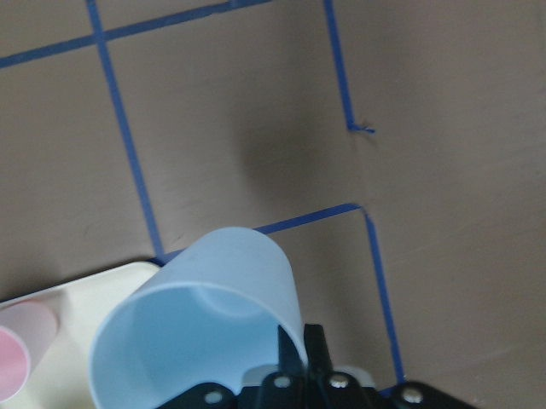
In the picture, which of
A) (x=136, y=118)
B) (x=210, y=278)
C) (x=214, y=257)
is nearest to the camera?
(x=210, y=278)

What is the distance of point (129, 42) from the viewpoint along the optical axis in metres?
0.410

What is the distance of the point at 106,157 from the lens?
0.423m

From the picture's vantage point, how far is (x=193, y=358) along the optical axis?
0.183 metres

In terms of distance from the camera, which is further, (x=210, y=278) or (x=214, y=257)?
(x=214, y=257)

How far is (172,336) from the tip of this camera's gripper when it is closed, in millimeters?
64

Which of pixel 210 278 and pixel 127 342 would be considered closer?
pixel 210 278

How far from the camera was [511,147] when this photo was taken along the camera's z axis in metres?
0.466

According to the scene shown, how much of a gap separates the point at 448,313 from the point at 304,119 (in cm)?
29.5

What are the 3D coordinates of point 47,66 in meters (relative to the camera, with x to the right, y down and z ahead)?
(-0.234, -0.144, 0.406)

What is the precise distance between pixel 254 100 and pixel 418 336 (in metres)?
0.344

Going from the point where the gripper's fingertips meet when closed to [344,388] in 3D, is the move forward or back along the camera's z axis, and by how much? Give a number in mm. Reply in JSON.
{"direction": "back", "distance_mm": 50}

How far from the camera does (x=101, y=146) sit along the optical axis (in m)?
0.421

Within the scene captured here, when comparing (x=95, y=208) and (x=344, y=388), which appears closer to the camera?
(x=344, y=388)

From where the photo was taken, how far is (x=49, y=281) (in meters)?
0.434

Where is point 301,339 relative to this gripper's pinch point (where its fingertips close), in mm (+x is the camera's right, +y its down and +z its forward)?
(-3, -10, -20)

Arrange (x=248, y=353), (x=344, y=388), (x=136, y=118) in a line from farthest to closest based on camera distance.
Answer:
(x=136, y=118) > (x=248, y=353) > (x=344, y=388)

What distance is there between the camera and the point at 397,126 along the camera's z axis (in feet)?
1.473

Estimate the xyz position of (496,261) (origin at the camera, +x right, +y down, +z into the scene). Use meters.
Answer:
(0.272, 0.067, 0.484)

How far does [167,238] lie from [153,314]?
0.272m

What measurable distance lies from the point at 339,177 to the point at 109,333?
0.343 meters

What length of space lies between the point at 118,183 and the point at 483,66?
42.9cm

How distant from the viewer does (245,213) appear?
44.6cm

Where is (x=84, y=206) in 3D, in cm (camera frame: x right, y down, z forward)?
(-20.6, 0.0, 42.8)

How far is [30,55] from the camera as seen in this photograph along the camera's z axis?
0.403m

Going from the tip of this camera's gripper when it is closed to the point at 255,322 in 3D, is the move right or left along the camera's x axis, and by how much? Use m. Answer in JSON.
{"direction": "left", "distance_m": 0.023}

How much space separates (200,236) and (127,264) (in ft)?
0.275
